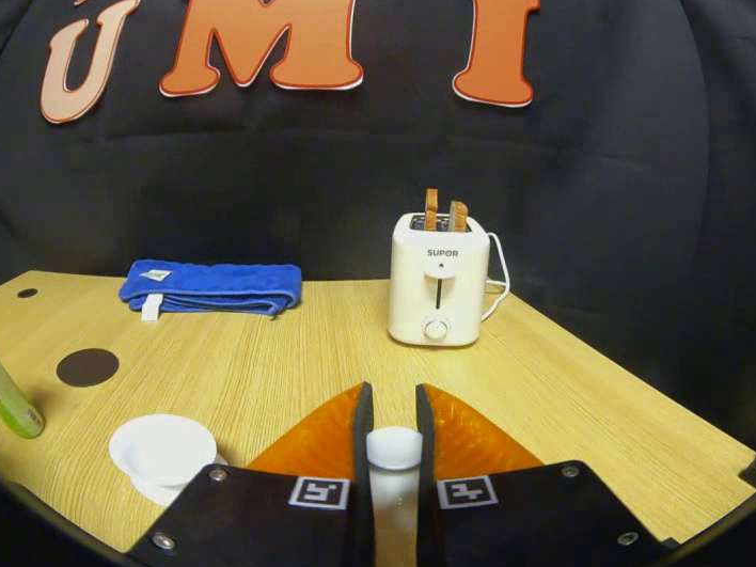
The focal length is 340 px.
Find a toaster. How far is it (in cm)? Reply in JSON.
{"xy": [441, 258], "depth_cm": 40.4}
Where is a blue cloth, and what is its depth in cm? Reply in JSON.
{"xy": [227, 285], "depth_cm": 56.7}
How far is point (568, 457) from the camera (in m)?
0.208
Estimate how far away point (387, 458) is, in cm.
9.2
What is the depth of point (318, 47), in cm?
50.9
